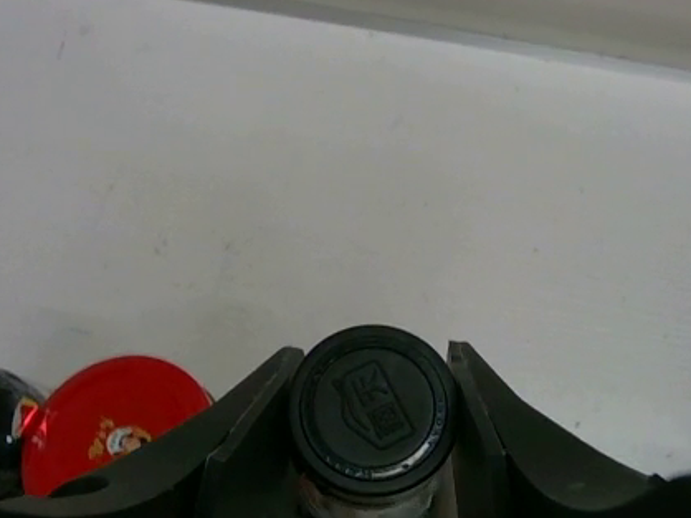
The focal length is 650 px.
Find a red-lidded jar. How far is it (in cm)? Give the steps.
Pixel: (124, 401)
Opposite edges: (24, 453), (184, 371)
Span in pixels = sqrt((184 - 24)^2 + (453 - 371)^2) = 180 px
True span ≈ 5.9 cm
Depth = focal length * true span / span in pixels = 650 * 5.9 / 180 = 21.3 cm
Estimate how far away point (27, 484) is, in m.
0.216
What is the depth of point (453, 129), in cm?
45.4
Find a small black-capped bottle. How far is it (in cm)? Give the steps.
Pixel: (374, 394)
Opposite edges: (298, 460), (448, 460)
Span in pixels = 448 - 298 = 150 px
True span ≈ 2.5 cm
Depth = focal length * true span / span in pixels = 650 * 2.5 / 150 = 10.8 cm
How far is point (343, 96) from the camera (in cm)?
46.3
